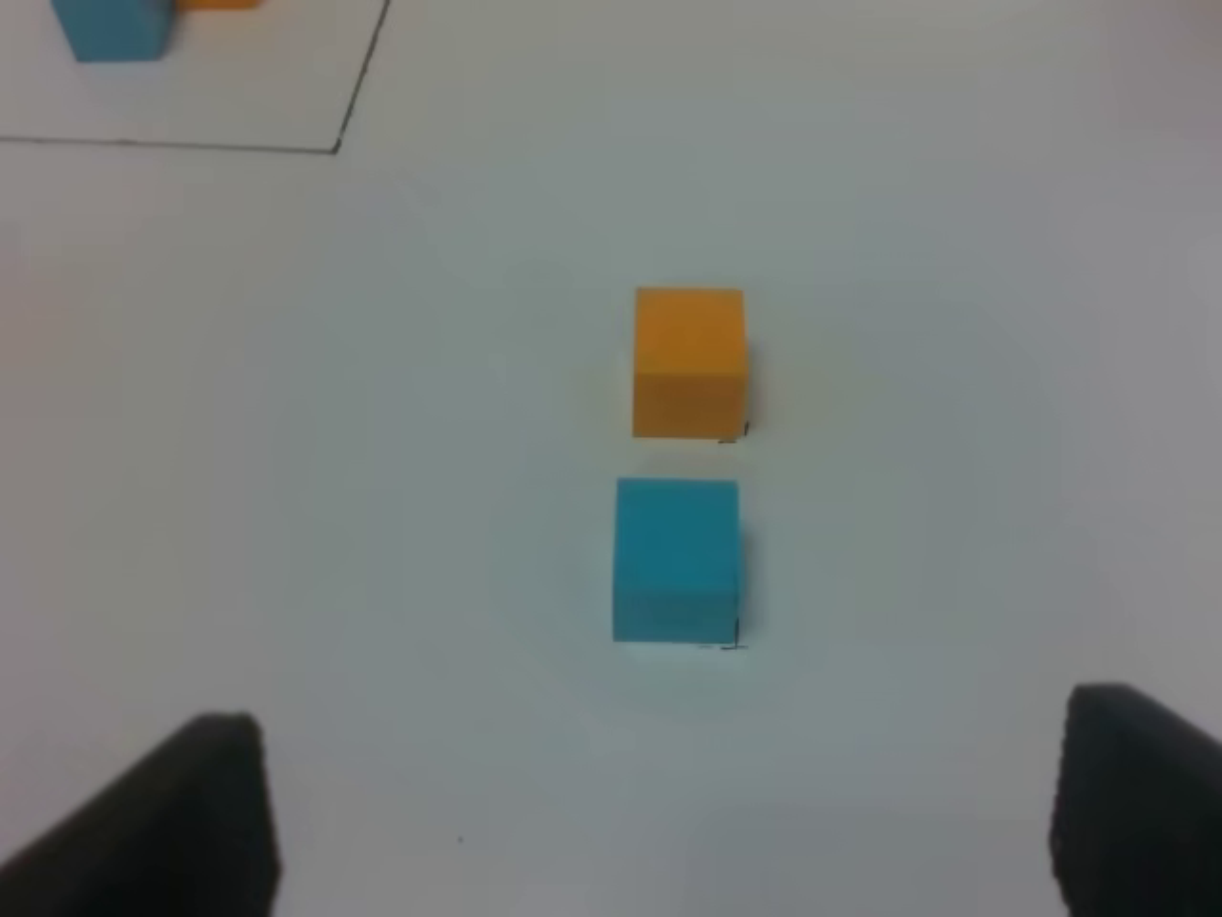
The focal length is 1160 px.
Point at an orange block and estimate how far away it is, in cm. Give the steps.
Pixel: (690, 377)
Endpoints: (689, 436), (693, 289)
Apparent size = sqrt((693 - 689)**2 + (436 - 289)**2) = 147 px
Actual size ~ 5.4 cm
Distance from the camera = focal length * actual size / apparent size = 1160 * 5.4 / 147 = 42.6 cm
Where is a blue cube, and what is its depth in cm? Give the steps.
Pixel: (676, 526)
Endpoints: (677, 480), (677, 642)
Apparent size = 642 - 480 = 162 px
Actual size ~ 5.5 cm
Distance from the camera = focal length * actual size / apparent size = 1160 * 5.5 / 162 = 39.4 cm
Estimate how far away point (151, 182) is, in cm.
52.0
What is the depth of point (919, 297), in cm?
48.2
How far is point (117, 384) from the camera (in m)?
0.46
